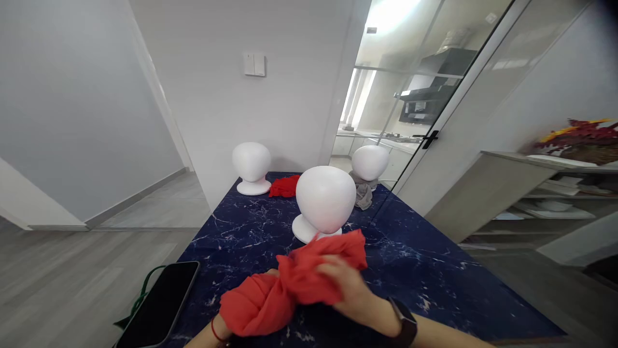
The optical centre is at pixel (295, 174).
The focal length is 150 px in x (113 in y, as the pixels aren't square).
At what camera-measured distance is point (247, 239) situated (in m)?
0.449

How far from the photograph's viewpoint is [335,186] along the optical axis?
357 mm

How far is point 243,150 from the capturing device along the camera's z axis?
0.583 meters

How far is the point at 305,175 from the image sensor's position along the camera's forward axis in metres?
0.403

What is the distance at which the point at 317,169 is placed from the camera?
1.333 feet

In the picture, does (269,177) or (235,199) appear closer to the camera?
(235,199)

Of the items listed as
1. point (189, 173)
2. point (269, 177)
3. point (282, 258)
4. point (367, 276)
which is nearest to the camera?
point (282, 258)

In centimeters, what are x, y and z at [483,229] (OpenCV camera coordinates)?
(126.9, 49.3, 101.3)

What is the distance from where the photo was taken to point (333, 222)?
13.97 inches

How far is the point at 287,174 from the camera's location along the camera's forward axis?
90.3 cm

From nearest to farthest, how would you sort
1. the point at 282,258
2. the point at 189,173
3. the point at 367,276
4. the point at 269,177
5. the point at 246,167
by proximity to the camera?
1. the point at 282,258
2. the point at 367,276
3. the point at 246,167
4. the point at 269,177
5. the point at 189,173

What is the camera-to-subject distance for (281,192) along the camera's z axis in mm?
665

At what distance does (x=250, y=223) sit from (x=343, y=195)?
34.5cm

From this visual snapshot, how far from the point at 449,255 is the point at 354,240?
0.378 m

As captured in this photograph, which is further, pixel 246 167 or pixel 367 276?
pixel 246 167

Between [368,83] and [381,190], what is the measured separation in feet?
11.054

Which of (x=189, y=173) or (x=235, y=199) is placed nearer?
(x=235, y=199)

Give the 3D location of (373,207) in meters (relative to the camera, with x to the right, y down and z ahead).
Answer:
(0.323, 0.184, 0.634)

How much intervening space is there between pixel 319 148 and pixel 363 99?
3.080 meters

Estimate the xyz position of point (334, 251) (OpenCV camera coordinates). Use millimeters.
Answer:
(74, 200, 293)

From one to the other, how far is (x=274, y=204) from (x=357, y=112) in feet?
10.973

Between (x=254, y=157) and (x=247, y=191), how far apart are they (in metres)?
0.210

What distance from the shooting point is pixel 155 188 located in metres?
2.013
